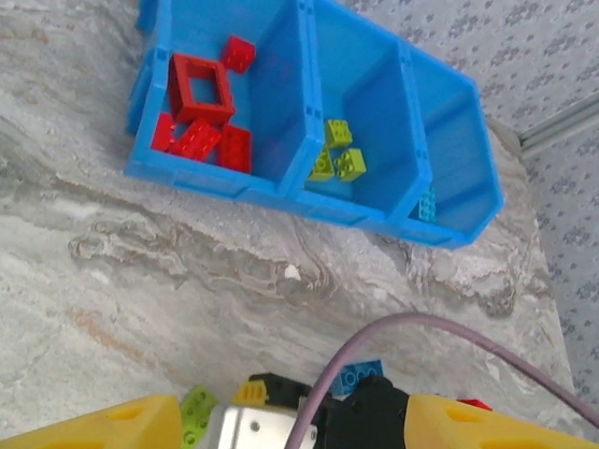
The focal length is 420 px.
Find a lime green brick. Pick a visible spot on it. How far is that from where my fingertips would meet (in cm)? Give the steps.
Where the fingertips would meet: pixel (292, 417), depth ~ 9.3 cm
Lime green brick: pixel (350, 163), depth ~ 53.2 cm
Forward = object depth - fingertip depth = 53.2 - 9.3 = 43.9 cm
Right of the fingertips ~ 7.8 cm
Down from the fingertips ~ -15.4 cm
Total distance = sqrt(forward**2 + right**2 + down**2) = sqrt(43.9**2 + 7.8**2 + (-15.4)**2) = 47.2 cm
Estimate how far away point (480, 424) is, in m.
0.073
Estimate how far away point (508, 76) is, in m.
0.788
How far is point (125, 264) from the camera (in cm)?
37.8
